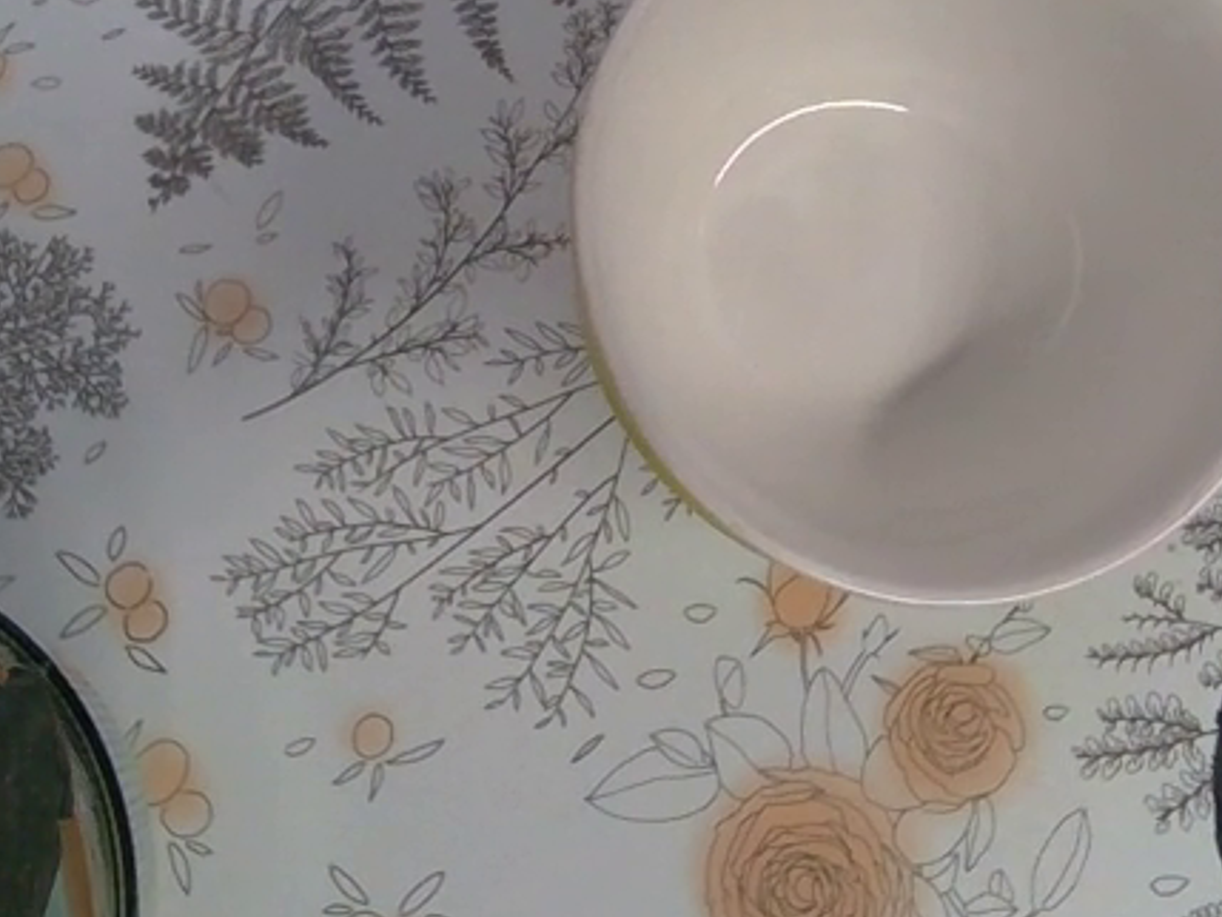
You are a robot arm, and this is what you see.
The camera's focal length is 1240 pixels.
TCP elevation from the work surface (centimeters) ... 15.4
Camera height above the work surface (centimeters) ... 25.5
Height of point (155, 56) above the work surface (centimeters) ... 0.0
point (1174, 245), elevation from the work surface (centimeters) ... 5.3
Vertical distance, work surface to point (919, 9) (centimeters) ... 5.6
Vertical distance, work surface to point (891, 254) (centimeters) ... 2.4
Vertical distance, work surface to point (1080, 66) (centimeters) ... 5.7
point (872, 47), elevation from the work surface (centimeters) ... 4.6
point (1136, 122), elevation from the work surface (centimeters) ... 5.7
